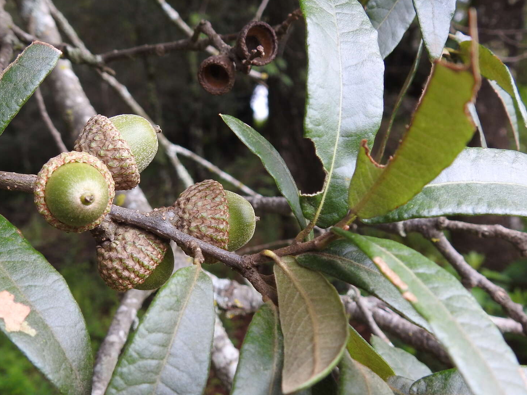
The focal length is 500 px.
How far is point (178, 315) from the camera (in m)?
0.09
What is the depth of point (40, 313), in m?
0.08
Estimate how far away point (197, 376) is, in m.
0.08
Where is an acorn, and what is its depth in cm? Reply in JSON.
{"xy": [215, 216], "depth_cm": 11.0}
